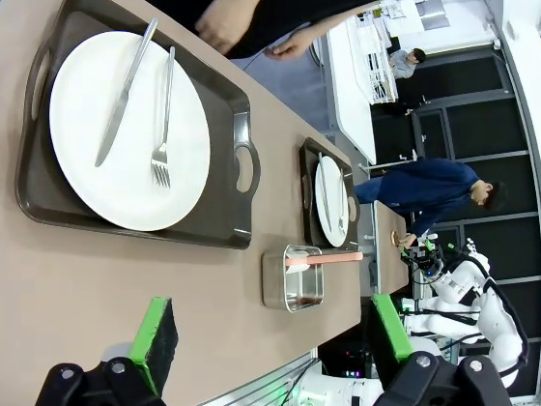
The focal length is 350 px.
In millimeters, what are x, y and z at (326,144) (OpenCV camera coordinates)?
(171, -180, 1063)

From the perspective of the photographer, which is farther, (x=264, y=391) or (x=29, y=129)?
(x=264, y=391)

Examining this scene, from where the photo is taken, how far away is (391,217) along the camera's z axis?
2.490 m

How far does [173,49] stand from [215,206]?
0.821ft

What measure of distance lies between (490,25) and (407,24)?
132.1cm

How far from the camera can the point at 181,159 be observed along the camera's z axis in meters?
0.476

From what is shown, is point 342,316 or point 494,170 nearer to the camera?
point 342,316

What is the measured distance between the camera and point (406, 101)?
3998 millimetres

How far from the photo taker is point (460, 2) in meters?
3.580

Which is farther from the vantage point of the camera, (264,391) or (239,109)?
(264,391)

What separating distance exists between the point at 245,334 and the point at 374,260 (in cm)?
163.3

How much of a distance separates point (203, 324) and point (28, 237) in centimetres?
28.7

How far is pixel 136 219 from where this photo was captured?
387 mm

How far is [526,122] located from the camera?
329.4 centimetres

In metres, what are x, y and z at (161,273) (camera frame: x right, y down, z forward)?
(-0.141, 0.091, 0.435)

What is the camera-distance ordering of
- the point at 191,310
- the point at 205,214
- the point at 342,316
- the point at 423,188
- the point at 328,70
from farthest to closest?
the point at 423,188, the point at 328,70, the point at 342,316, the point at 205,214, the point at 191,310

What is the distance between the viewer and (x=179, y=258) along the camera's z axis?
467mm

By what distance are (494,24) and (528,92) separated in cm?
101.4

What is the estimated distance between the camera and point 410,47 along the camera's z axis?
3.901m

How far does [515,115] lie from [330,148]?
12.142ft

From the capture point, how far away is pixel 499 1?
2968 mm

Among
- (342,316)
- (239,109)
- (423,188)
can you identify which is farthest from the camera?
(423,188)

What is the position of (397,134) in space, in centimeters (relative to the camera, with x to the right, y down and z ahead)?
(153.9, -82.7, 401.3)
